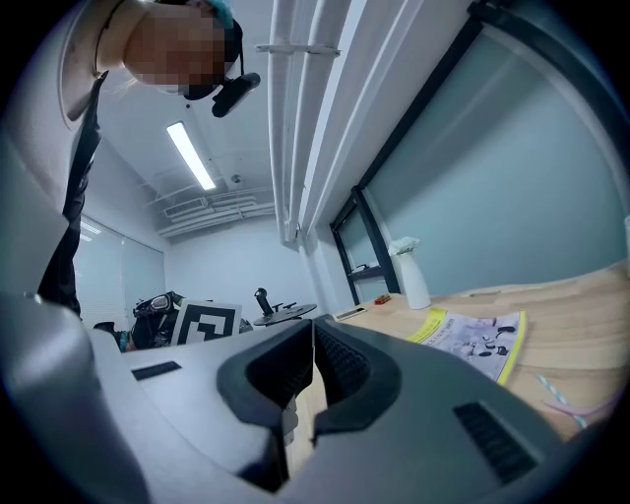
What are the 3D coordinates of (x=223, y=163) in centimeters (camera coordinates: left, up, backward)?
(156.7, 144.7, -208.0)

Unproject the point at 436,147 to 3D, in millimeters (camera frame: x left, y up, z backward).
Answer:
(-692, 589, -616)

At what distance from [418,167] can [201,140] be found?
2.644 meters

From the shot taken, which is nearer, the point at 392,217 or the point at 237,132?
the point at 392,217

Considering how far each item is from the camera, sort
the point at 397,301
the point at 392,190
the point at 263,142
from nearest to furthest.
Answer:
the point at 397,301 < the point at 392,190 < the point at 263,142

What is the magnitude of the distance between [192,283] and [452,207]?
381.1 cm

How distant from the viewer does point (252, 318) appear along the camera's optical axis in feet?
8.262

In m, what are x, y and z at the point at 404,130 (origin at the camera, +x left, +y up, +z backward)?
(-0.583, 0.792, -0.748)

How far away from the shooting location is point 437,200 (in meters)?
0.733

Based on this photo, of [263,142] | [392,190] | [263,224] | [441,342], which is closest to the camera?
[441,342]

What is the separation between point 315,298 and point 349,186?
1.959 meters

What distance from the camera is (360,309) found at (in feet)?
2.593

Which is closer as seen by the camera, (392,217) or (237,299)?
(392,217)

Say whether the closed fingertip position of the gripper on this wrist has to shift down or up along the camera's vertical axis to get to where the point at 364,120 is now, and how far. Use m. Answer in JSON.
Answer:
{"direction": "up", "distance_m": 0.822}

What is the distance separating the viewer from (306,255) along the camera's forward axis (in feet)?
8.944

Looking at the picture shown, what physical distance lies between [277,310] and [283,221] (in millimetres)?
1587

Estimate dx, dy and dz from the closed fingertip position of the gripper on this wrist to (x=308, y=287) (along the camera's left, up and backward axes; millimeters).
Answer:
(148, -711, -2760)

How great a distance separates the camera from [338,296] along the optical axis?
1.973m

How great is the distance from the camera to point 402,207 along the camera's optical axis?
1.021 m

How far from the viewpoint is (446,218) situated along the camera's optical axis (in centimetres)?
70.8

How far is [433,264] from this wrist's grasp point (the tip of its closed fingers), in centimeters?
110.9

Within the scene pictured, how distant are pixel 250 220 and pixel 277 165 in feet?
7.415

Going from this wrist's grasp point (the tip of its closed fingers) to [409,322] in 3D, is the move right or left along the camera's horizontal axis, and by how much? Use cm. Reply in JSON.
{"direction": "right", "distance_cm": 31.6}

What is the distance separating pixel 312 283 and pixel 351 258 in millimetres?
929

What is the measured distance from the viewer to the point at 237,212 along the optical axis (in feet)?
8.865

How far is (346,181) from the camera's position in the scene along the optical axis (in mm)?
1306
